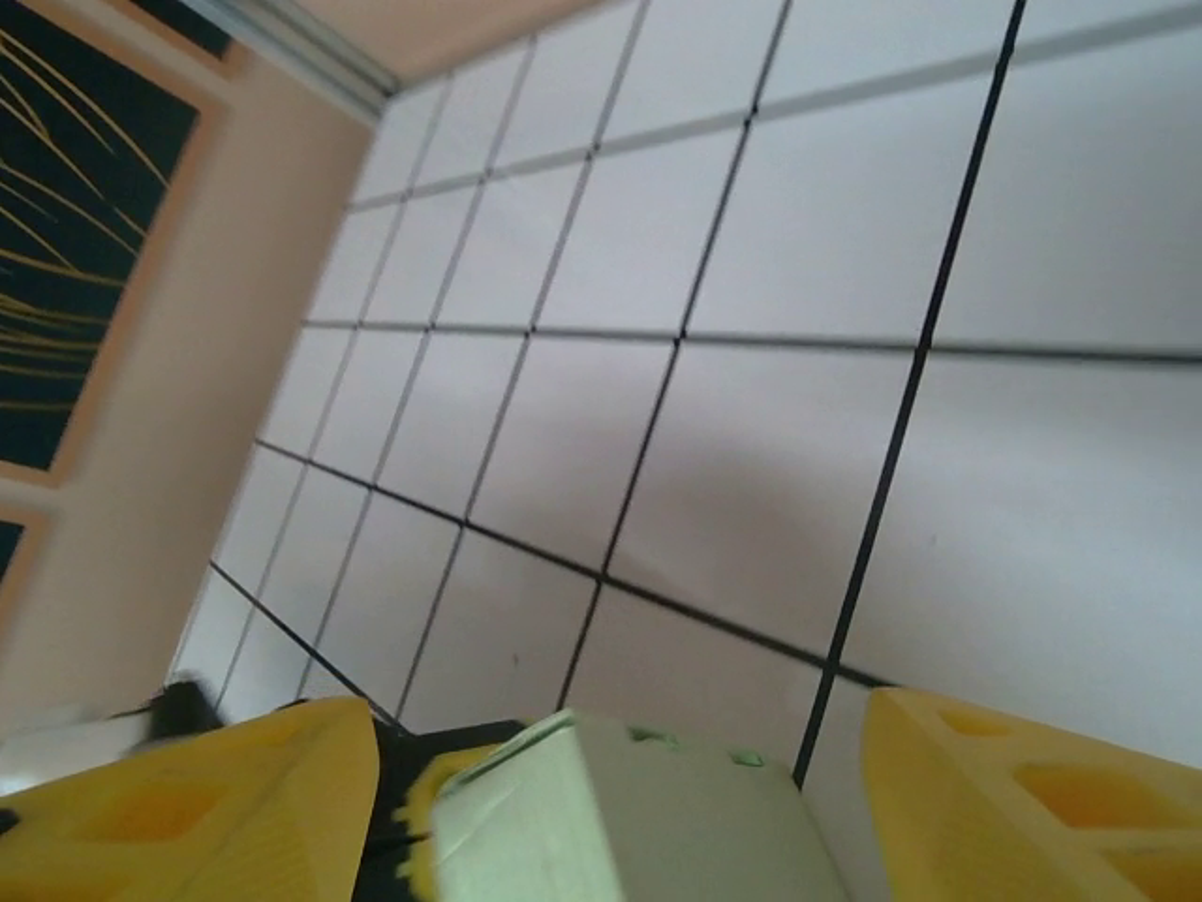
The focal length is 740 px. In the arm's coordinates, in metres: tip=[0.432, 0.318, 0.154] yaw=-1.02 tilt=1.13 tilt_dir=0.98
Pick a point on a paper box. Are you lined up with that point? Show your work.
Paper box: at (639, 827)
Spot straight below the gripper: (979, 790)
Offset right in the picture ≈ -0.038 m
Offset up in the picture ≈ -0.008 m
Picture right, in the arm's axes = (cos(yaw), sin(yaw)) = (cos(-1.02), sin(-1.02)) = (0.523, -0.852)
Picture up, in the arm's axes = (-sin(yaw), cos(yaw)) = (0.852, 0.523)
Move = offset right * picture right + offset up * picture up = -0.038 * (0.523, -0.852) + (-0.008) * (0.852, 0.523) = (-0.027, 0.028) m
New position = tip + move = (0.432, 0.318) + (-0.027, 0.028) = (0.405, 0.346) m
Length of the move = sqrt((-0.027)^2 + 0.028^2) = 0.039 m
Lined up (within 0.02 m)? 0.039 >= 0.02, so no
